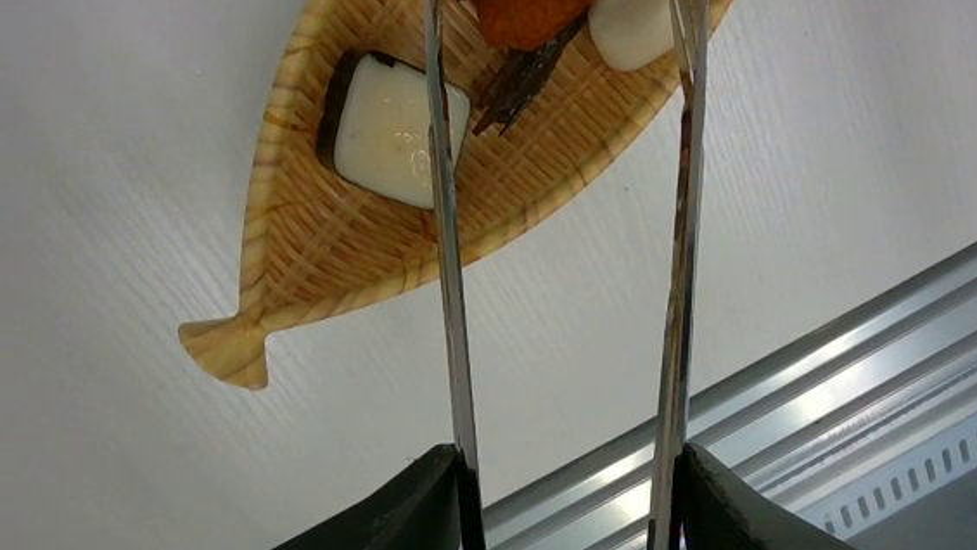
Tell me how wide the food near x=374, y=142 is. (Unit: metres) about 0.035 metres
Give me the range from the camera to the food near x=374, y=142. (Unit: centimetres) about 21.6 centimetres
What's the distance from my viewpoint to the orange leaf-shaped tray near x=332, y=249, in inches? about 9.5 inches
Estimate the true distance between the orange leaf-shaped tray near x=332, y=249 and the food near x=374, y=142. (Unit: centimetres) about 4.4 centimetres
